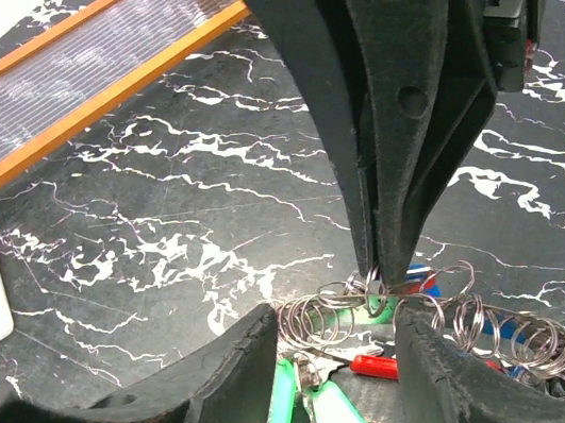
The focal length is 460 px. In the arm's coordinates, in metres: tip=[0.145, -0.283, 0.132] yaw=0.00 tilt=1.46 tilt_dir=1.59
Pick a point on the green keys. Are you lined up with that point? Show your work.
Green keys: pixel (319, 409)
Going straight down, the gripper lands at: (374, 411)
Error right in the picture ≈ -0.028 m
Error up in the picture ≈ 0.000 m
Picture right, in the arm's axes = (cos(yaw), sin(yaw)) = (cos(0.00), sin(0.00)) = (1.000, 0.000)
Picture up, in the arm's axes = (-sin(yaw), cos(yaw)) = (0.000, 1.000)
Move = error right · picture right + error up · picture up = -0.028 · (1.000, 0.000) + 0.000 · (0.000, 1.000) = (-0.028, 0.000) m
Target = tip + move = (0.145, -0.283) + (-0.028, 0.000) = (0.117, -0.283) m
Distance to move = √((-0.028)² + 0.000²) = 0.028 m
Lined up (within 0.02 m)? 0.028 ≥ 0.02, so no
